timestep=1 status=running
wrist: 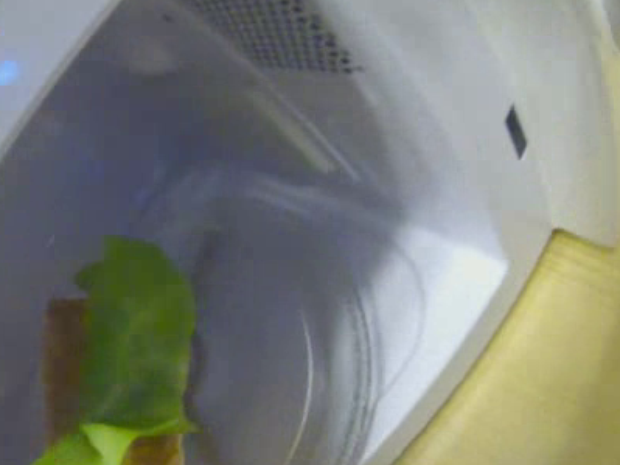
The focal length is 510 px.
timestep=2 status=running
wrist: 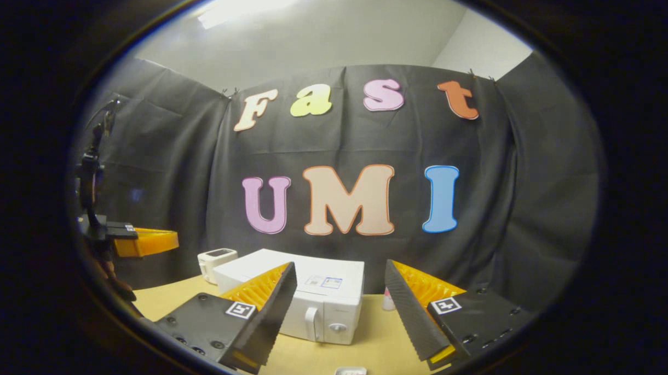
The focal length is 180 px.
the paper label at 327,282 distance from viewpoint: 0.400 m
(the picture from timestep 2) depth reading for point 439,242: 0.580 m
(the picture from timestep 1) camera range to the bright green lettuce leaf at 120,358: 0.106 m
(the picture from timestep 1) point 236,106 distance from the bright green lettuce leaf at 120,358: 0.133 m
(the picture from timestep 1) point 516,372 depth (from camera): 0.212 m
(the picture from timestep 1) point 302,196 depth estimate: 0.257 m
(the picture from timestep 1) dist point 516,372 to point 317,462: 0.105 m
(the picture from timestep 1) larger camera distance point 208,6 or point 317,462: point 317,462
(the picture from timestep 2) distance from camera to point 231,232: 0.793 m
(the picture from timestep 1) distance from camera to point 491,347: 0.225 m
